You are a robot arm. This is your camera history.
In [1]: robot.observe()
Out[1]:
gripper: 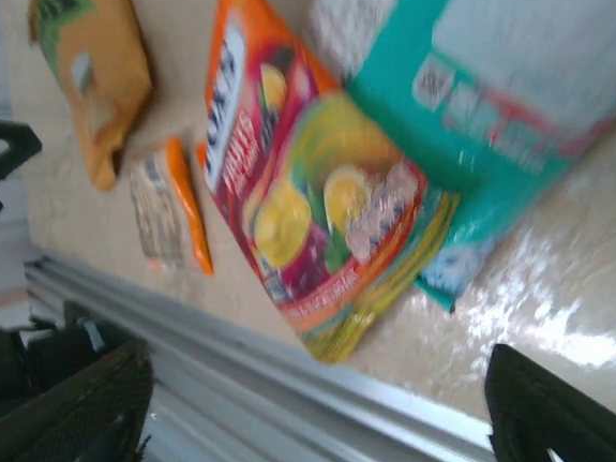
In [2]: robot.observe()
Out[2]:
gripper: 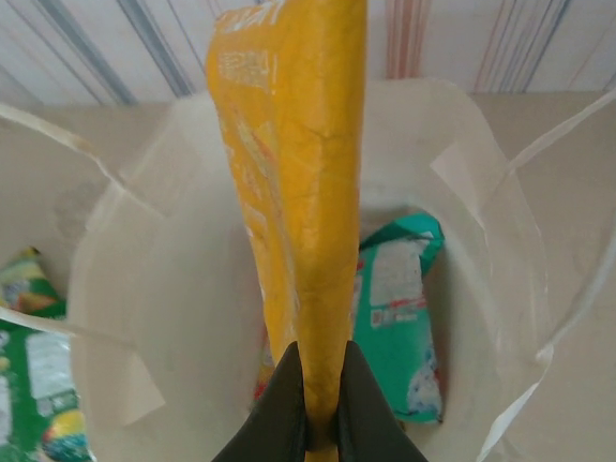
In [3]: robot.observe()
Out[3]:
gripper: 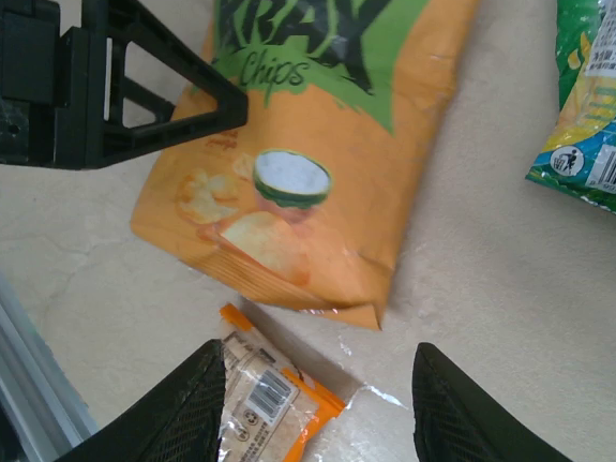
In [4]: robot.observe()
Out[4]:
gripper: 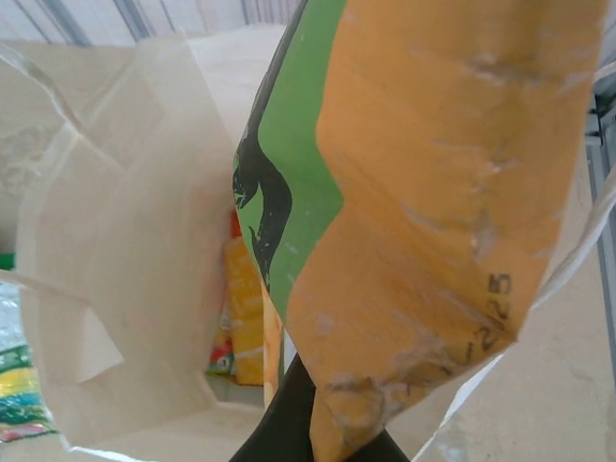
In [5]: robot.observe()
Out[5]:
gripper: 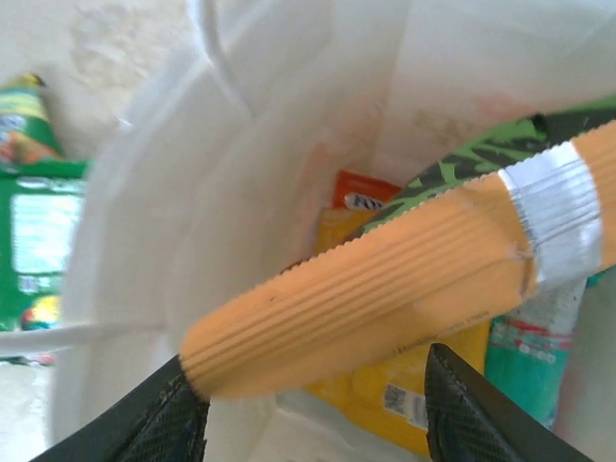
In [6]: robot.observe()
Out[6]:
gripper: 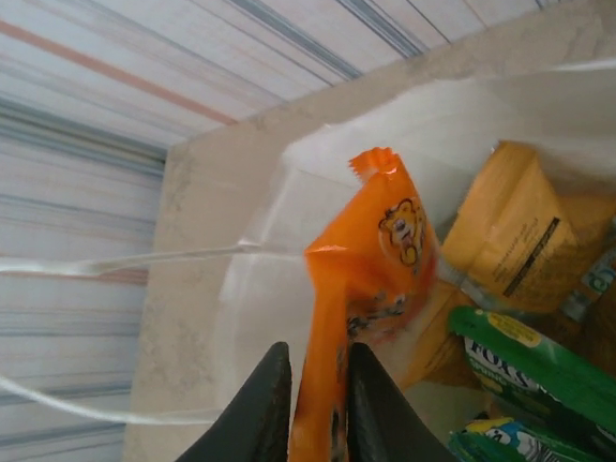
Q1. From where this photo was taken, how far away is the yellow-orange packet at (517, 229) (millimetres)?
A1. 181

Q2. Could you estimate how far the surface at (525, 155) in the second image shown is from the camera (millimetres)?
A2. 450

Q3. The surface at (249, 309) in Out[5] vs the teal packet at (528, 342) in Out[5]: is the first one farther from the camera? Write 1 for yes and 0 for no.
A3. 0

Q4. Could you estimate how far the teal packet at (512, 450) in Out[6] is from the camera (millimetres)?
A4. 149

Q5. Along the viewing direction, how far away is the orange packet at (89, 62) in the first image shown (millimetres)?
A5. 320

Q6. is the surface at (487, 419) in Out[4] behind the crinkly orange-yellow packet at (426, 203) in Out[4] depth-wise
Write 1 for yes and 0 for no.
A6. 1

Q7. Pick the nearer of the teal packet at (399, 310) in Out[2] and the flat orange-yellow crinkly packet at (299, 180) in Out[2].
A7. flat orange-yellow crinkly packet

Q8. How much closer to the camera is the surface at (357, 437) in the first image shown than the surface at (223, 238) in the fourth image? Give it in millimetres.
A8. 139

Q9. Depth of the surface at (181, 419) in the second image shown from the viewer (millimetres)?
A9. 237

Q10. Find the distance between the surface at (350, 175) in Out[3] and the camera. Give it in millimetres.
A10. 183

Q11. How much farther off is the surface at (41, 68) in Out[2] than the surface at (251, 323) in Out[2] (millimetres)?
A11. 131

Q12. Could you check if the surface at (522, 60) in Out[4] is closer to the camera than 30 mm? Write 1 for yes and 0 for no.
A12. 0

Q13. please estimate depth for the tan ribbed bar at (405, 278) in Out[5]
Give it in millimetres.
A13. 74

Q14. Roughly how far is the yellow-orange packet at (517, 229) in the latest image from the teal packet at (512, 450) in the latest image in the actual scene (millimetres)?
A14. 87

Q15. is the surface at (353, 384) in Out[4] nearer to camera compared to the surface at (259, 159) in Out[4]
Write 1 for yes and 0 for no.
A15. 1

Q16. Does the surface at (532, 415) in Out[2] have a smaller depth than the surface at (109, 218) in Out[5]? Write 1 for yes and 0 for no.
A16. 0

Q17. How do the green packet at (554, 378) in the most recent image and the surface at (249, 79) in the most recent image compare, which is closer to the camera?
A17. green packet at (554, 378) in the most recent image

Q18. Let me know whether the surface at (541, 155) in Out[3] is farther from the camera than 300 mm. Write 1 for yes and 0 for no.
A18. 0

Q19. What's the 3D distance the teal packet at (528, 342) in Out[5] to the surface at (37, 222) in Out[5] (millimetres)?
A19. 335

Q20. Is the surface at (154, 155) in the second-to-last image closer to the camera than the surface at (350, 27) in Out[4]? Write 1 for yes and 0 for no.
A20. 0

